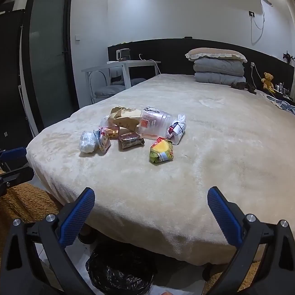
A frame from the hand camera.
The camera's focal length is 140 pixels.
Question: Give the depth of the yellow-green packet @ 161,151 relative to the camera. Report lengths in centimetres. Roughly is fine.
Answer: 28 cm

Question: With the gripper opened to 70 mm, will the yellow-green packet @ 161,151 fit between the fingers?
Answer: Yes

